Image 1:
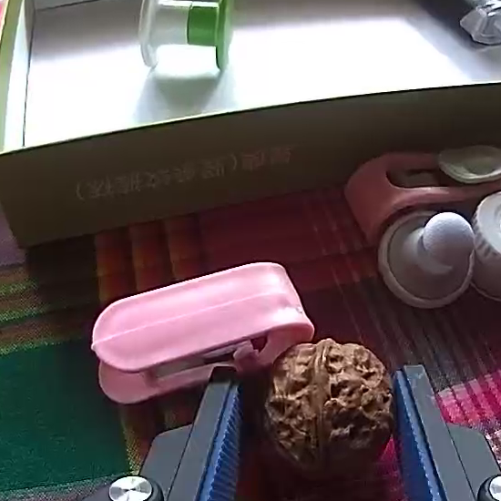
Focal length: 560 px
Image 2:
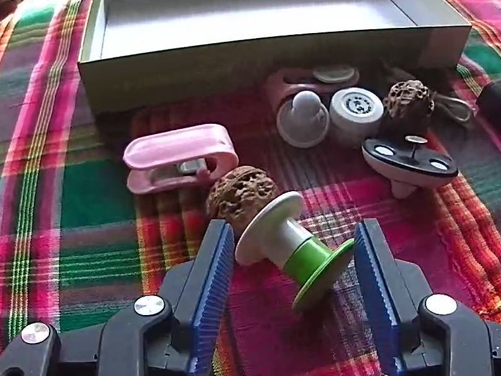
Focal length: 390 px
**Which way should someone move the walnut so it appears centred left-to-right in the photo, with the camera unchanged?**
left

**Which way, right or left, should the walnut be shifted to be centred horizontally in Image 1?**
left

